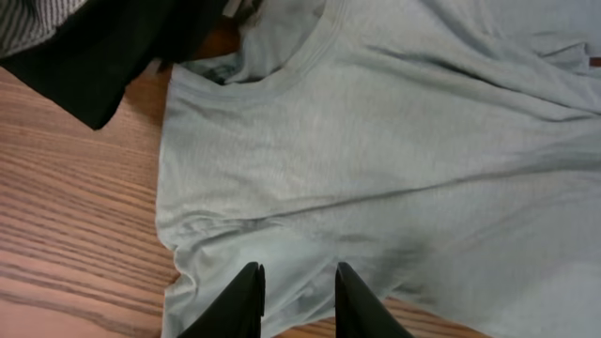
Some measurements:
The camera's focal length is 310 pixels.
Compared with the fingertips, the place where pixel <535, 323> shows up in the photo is lower.
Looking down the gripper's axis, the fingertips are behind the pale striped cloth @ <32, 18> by 53 mm.
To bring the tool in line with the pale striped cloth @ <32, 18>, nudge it left.
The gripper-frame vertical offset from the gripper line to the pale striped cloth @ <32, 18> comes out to 73 mm up.
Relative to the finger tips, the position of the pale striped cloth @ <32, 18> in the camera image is higher.
